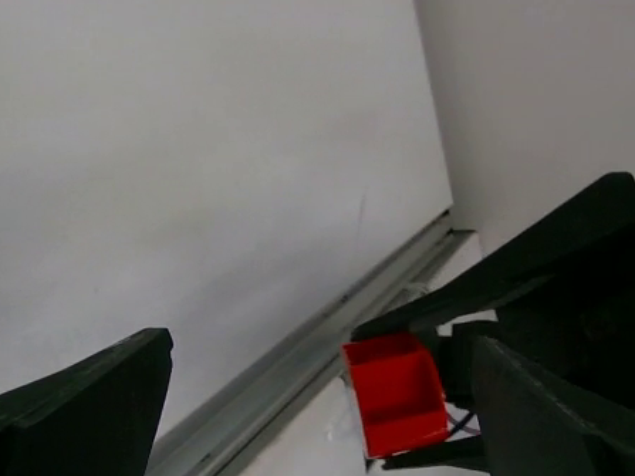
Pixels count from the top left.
[request] Distance from the surface at (117, 266) to the surface at (415, 131)? Report lengths in cm.
[reply] About 45.6cm.
[request] Tell me the distance from the viewpoint to the surface at (429, 462). Report lengths in cm.
[reply] That's 21.1cm.
[request] How far into the scene is the surface at (117, 266), counting from the camera? Report lengths in cm.
[reply] 35.5cm from the camera.
[request] How much is the distance from the surface at (164, 152) to the surface at (429, 462)? Report lengths in cm.
[reply] I get 27.6cm.
[request] Check whether the distance from the camera to the surface at (2, 193) is below 14cm. Return a boolean.
[reply] false
[request] Depth of the surface at (164, 152) from the viewer? Report lengths in cm.
[reply] The depth is 39.2cm.
[request] the depth at the surface at (415, 131)? Report lengths in cm.
[reply] About 70.7cm from the camera.
[request] Camera distance of the surface at (141, 321)? Report lengths in cm.
[reply] About 36.4cm.
